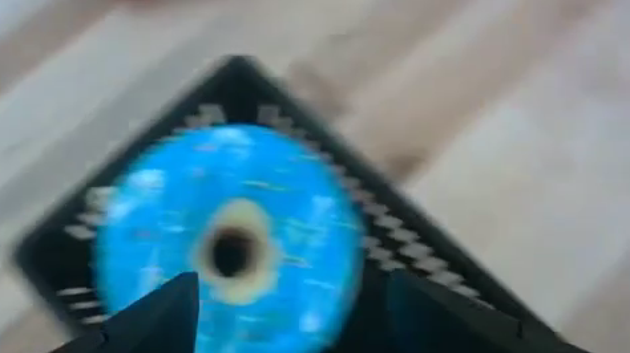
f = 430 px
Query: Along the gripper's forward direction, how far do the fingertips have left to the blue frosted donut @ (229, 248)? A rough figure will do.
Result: about 1 inch
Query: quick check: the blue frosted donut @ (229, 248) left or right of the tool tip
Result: left
